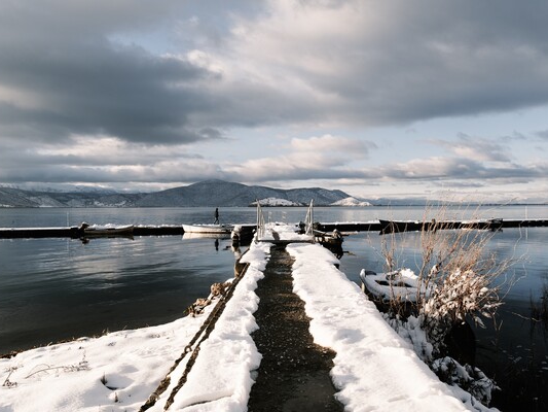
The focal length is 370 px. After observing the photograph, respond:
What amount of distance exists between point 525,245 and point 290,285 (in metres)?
37.3

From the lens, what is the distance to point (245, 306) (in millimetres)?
8028

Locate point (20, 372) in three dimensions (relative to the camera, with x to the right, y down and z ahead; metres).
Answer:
(-5.59, 3.67, 8.16)

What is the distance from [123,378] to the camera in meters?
7.12

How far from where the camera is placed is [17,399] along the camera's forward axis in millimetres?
6087

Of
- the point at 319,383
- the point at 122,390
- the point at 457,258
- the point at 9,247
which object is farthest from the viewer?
the point at 9,247

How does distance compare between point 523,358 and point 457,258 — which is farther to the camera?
point 523,358

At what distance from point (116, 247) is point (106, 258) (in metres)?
7.32

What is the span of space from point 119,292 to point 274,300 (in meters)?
12.6

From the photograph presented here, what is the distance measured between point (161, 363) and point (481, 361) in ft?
26.9

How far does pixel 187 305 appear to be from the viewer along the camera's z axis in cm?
1605

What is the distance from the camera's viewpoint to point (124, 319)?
14031 millimetres

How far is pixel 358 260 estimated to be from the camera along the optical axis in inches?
1147

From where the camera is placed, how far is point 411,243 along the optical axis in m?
41.2

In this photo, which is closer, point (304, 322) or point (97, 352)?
point (304, 322)

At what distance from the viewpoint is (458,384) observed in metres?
6.70

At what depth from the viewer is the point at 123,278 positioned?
2210 centimetres

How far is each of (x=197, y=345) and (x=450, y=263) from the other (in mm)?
5570

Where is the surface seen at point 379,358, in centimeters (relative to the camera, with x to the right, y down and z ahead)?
(149, 215, 515)

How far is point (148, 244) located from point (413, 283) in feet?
109

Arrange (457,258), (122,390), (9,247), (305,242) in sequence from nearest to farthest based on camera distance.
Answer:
(122,390), (457,258), (305,242), (9,247)

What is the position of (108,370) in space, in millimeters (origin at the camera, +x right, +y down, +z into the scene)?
(-3305, 3281, 7375)
